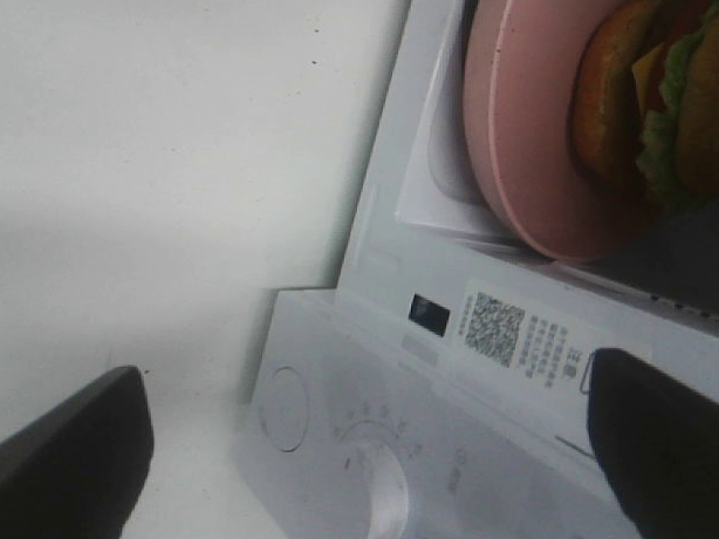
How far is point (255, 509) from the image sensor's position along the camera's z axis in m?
0.34

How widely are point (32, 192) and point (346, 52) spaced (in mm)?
149

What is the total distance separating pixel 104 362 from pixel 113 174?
14.3cm

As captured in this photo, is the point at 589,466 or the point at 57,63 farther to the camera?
the point at 57,63

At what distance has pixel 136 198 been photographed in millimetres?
239

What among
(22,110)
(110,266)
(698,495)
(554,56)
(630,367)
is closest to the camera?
(698,495)

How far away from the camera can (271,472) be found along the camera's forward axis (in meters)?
0.25

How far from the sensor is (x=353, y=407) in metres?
0.22

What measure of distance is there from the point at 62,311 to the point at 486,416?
0.17m

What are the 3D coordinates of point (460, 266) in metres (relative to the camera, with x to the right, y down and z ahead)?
(0.041, -0.001, 0.234)

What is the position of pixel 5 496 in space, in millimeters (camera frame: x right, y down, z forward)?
(-46, 29, 77)

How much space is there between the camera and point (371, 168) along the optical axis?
281 mm

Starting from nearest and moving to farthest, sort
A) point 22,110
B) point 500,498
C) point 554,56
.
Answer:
point 500,498 → point 22,110 → point 554,56

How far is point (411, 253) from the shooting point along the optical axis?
25.6 cm

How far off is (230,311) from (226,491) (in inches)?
4.16

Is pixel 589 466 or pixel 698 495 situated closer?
pixel 698 495

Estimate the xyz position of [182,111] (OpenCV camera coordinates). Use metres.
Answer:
(-0.072, -0.064, 0.238)

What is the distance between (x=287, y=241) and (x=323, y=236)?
0.071 ft

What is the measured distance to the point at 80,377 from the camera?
10.1 cm

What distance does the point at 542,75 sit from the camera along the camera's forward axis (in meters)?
0.28

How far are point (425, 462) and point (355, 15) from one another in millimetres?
200

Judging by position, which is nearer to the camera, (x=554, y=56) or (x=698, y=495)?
(x=698, y=495)

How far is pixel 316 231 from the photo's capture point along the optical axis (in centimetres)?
30.1
